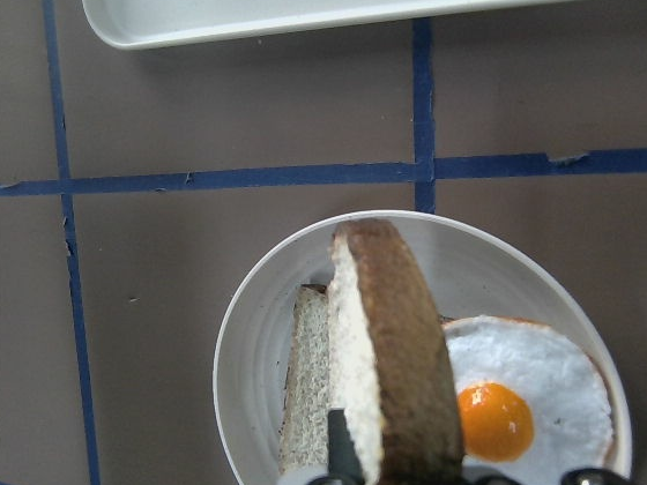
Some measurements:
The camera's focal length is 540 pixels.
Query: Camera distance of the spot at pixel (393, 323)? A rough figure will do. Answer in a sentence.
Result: Along the camera's viewing axis, the spot at pixel (393, 323) is 12 cm out.
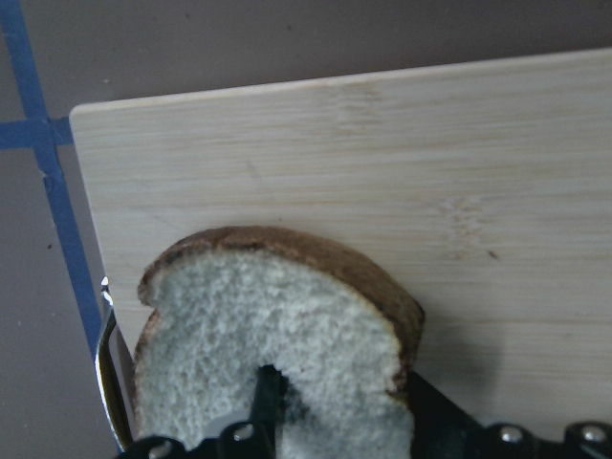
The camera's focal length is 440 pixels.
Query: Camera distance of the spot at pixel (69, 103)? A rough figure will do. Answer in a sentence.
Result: Along the camera's viewing axis, the spot at pixel (69, 103) is 16 cm out.
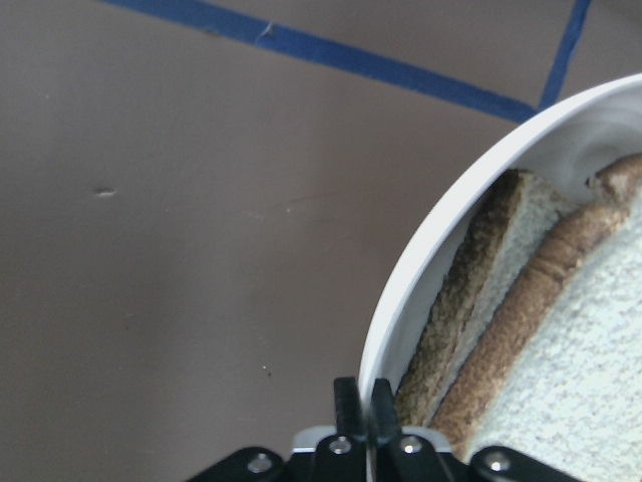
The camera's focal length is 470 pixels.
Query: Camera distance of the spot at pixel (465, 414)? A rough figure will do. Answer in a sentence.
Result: Along the camera's viewing axis, the spot at pixel (465, 414) is 16 cm out.
